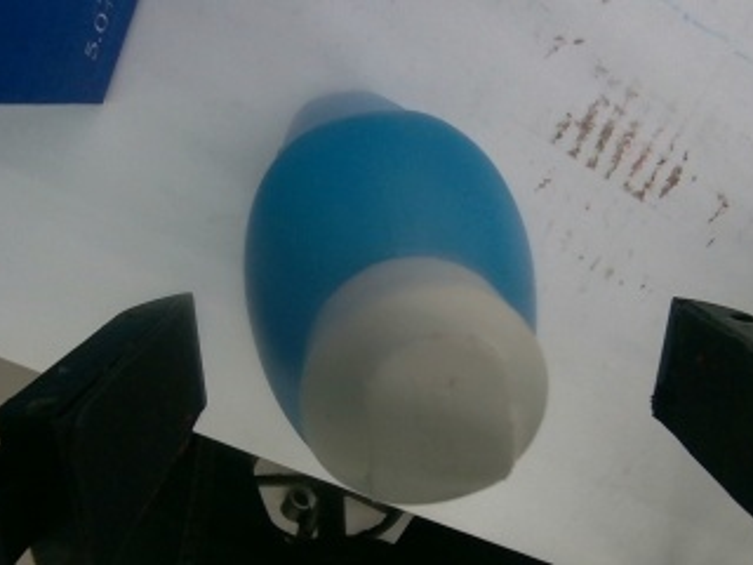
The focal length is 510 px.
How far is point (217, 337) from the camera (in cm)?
25.9
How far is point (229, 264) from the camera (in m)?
0.248
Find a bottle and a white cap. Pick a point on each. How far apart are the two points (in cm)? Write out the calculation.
Bottle: pixel (391, 288), depth ~ 6.2 cm
White cap: pixel (422, 387), depth ~ 5.4 cm
Offset in the image plane ~ 1.1 cm
Depth offset = 6.2 - 5.4 = 0.8 cm
Straight-line distance = sqrt(offset in the image plane**2 + depth offset**2) = sqrt(1.1**2 + 0.8**2) = 1.4 cm
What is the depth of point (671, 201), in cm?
26.2
